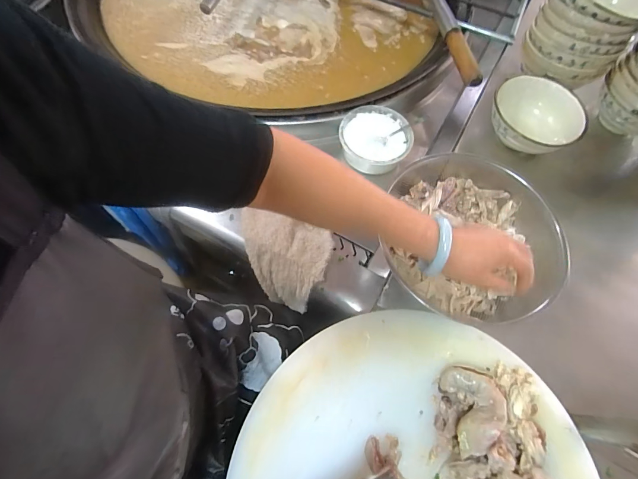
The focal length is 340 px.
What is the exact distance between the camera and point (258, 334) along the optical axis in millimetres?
525

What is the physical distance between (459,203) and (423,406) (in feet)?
1.024

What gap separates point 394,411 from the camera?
0.437m

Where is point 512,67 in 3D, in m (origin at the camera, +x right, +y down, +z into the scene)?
(0.380, -0.339, 0.662)

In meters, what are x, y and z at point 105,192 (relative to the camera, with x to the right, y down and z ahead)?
(-0.163, -0.036, 0.258)

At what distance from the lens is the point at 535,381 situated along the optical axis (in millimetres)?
426

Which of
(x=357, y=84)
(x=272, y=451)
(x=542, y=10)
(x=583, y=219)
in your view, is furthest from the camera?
(x=357, y=84)

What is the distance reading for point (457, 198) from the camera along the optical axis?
1.819 feet

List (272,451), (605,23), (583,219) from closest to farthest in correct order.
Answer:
(272,451), (605,23), (583,219)

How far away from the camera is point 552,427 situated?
0.415 meters

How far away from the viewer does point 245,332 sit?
1.619 ft

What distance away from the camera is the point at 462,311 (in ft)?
1.576

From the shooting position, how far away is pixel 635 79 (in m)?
0.505

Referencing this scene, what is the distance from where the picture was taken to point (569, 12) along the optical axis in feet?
1.611

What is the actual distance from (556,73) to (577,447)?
1.820ft

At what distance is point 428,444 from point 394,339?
5.06 inches

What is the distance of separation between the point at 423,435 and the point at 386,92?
23.04 inches

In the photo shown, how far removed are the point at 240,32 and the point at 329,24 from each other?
0.204 metres

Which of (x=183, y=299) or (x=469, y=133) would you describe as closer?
(x=183, y=299)

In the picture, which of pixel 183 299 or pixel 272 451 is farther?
pixel 183 299

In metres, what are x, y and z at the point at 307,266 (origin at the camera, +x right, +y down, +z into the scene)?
(-0.019, 0.044, 0.550)

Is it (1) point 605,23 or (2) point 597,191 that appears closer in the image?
(1) point 605,23

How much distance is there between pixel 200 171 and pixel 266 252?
27.6cm
